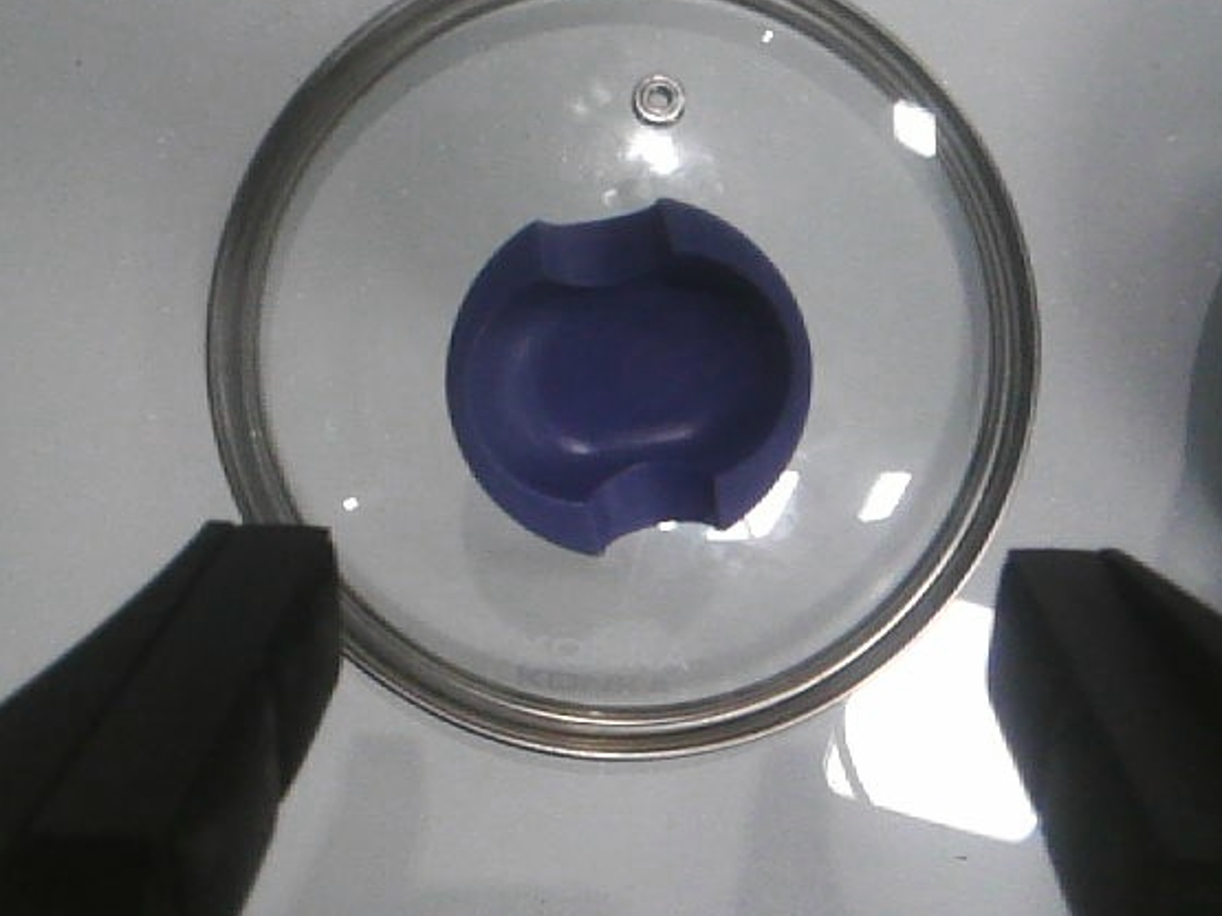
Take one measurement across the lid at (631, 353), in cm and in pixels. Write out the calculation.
Real size ≈ 17.8 cm
Edges: (379, 14), (868, 671)
Size in pixels = √((868 − 379)² + (671 − 14)²) = 819 px
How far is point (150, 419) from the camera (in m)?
0.233
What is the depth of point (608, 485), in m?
0.184
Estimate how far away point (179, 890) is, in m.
0.069
